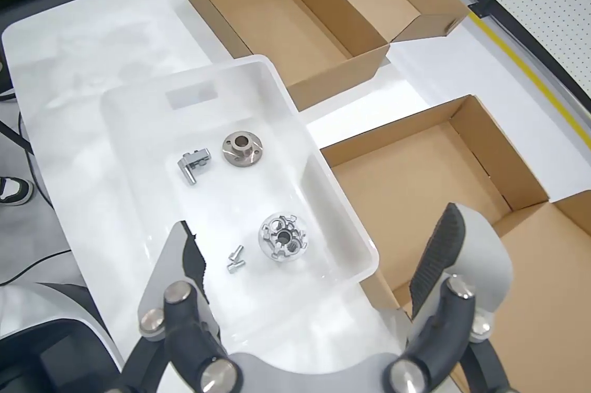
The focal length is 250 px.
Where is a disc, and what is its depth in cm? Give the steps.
Position in the image: (283, 238)
Endpoints: (276, 214), (288, 261)
Size in pixels = sqrt((288 - 276)^2 + (261 - 214)^2) = 49 px
Real size: about 5.8 cm
Distance = focal length * real size / size in pixels = 250 * 5.8 / 49 = 29.6 cm
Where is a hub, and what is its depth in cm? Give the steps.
Position in the image: (242, 150)
Endpoints: (222, 149), (263, 149)
Size in pixels = 263 - 222 = 41 px
Real size: about 5.5 cm
Distance = focal length * real size / size in pixels = 250 * 5.5 / 41 = 33.5 cm
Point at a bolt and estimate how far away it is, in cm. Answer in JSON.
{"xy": [236, 253], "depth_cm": 31.7}
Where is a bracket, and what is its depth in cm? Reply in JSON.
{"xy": [192, 164], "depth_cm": 33.7}
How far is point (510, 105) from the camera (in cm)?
136.6
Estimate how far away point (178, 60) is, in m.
0.390
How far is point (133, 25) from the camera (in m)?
0.395
